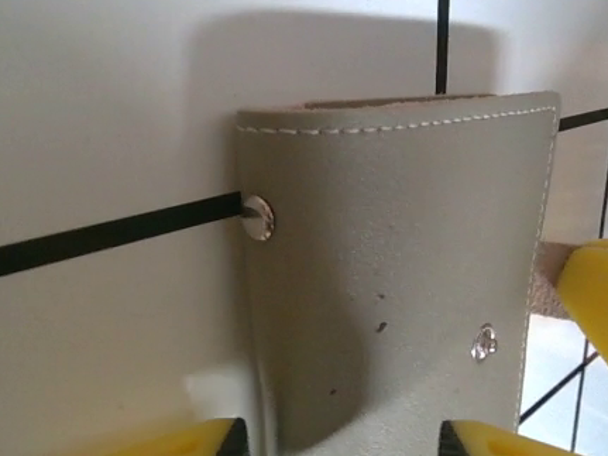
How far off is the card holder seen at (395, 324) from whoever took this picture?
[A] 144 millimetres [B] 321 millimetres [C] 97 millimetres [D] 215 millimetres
C
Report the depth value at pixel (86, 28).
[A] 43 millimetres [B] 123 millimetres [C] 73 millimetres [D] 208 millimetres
C
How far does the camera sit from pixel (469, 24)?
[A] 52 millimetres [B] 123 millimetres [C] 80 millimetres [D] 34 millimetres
B
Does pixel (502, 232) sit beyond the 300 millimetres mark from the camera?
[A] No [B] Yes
A
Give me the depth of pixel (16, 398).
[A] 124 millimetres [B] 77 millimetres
B
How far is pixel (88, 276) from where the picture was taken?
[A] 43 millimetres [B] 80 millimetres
B
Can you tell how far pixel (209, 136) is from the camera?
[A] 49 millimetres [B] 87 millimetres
B
